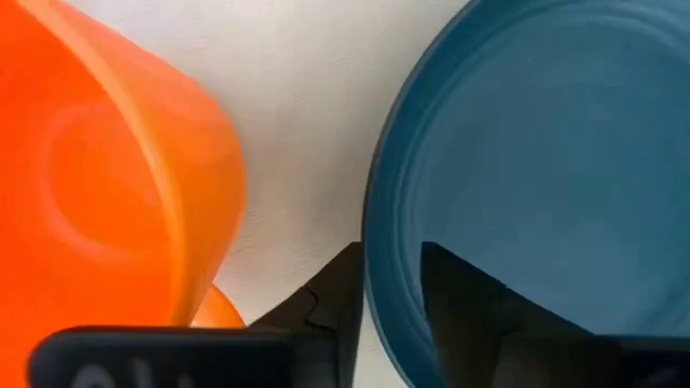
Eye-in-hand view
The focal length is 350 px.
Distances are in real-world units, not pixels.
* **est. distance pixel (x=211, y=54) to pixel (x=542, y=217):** 137 millimeters.
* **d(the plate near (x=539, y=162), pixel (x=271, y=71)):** 105 millimeters.
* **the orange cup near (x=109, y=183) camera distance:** 126 millimeters.
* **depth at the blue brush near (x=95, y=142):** Not visible.
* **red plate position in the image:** Not visible.
